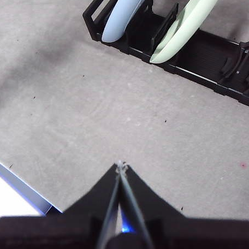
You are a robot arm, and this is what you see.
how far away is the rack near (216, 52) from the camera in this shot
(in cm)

52.0cm

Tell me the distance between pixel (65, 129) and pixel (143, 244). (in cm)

46.7cm

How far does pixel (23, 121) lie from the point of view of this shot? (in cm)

54.4cm

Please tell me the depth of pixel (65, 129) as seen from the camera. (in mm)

520mm

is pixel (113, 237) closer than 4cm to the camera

nope

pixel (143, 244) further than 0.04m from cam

yep

